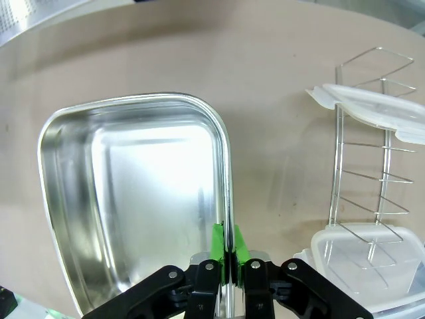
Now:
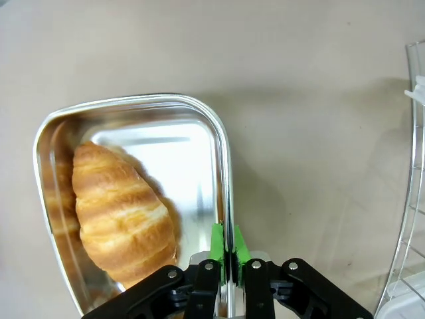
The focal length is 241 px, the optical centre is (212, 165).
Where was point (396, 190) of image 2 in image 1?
[324, 157]
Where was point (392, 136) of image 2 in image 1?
[319, 122]
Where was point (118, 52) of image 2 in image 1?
[162, 65]
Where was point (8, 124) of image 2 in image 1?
[77, 99]
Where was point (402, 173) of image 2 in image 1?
[328, 146]
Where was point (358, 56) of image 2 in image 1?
[298, 75]
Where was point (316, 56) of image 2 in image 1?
[271, 75]
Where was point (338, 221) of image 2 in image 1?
[283, 171]
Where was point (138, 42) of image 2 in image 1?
[174, 61]
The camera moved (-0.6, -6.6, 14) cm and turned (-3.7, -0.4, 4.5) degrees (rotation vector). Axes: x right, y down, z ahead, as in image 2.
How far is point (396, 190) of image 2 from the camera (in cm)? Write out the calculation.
In image 1: (324, 157)
Lens distortion: too large to triangulate
Depth by eye ≈ 16.8 cm
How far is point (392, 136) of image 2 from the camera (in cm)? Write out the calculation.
In image 1: (319, 122)
Lens distortion: too large to triangulate
Depth by eye ≈ 16.0 cm
